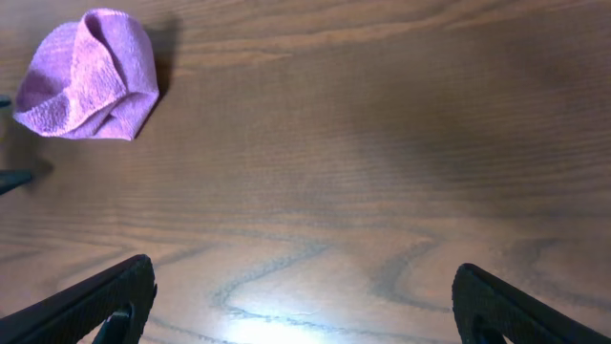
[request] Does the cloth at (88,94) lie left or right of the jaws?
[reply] Left.
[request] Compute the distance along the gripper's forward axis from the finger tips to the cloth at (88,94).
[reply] Approximately 22.1 centimeters.
